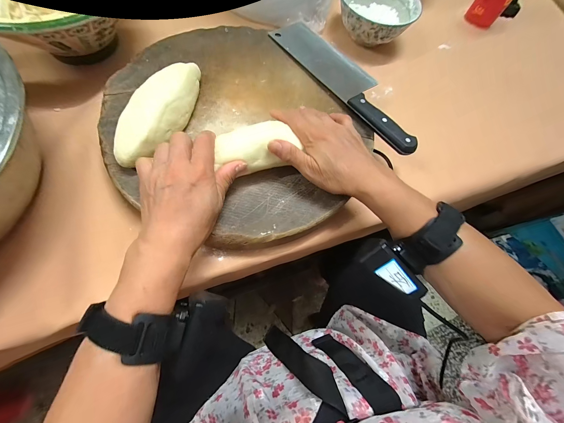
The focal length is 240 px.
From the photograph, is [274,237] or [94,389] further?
[274,237]

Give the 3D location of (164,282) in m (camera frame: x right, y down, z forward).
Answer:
(-0.097, 0.059, 0.197)

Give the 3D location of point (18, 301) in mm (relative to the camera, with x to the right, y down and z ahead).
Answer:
(-274, 94, 248)

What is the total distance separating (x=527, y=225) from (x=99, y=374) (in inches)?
39.27

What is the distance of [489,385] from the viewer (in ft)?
0.682

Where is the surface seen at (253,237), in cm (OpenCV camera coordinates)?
(-3.2, 2.9, 26.4)

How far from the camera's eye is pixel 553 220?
63.1 cm

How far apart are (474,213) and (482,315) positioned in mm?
919

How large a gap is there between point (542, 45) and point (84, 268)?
1.039m

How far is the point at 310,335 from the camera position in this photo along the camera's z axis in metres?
0.362

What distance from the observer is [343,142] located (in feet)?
0.861

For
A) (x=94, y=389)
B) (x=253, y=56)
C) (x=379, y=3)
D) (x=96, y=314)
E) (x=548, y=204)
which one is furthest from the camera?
(x=548, y=204)

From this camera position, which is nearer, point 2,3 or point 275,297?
point 2,3

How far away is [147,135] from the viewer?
25.7 centimetres

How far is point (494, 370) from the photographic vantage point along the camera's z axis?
21.0 centimetres

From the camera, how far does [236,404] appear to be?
10.58 inches

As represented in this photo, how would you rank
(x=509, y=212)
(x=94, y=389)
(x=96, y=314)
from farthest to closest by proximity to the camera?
1. (x=509, y=212)
2. (x=96, y=314)
3. (x=94, y=389)

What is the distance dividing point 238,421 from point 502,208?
1021 millimetres

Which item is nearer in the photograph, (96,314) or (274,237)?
(96,314)

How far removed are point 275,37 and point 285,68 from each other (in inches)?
2.81

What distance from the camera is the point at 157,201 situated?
0.214 metres

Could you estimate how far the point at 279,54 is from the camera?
36.9 cm

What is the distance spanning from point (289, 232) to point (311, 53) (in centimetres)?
30.8
